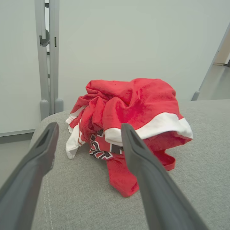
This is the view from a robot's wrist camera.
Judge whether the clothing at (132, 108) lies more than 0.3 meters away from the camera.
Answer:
Nope
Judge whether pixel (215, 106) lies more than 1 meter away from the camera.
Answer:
Nope
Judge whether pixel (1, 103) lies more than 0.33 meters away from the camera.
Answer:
Yep
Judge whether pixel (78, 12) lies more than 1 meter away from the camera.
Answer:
Nope
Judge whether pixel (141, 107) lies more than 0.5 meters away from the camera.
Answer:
Nope
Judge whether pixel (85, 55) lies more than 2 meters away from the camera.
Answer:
Nope
